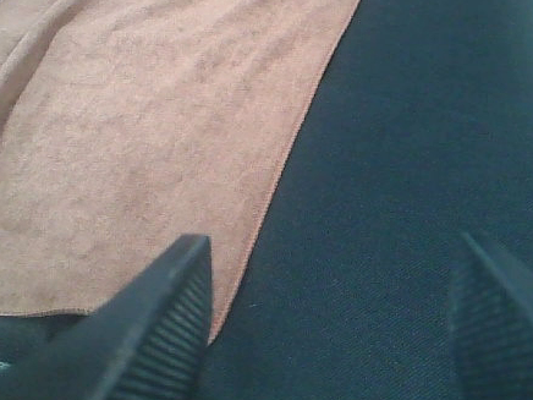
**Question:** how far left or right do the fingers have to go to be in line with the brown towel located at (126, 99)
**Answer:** left: 15.5cm

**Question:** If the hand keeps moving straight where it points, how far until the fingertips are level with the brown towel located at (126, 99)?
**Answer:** 36.3cm

